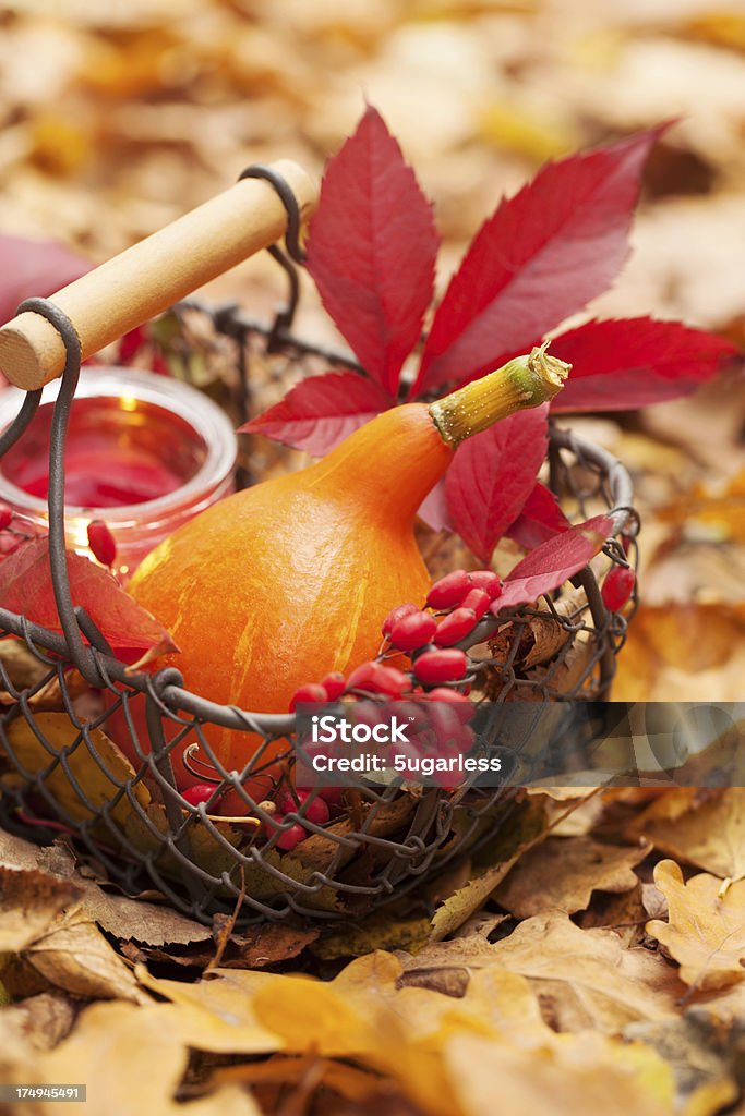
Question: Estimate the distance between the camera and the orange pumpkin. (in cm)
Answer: 54.8 cm

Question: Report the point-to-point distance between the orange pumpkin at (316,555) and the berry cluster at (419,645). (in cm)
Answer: 5.9 cm

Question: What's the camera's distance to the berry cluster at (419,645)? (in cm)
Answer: 50.4 cm

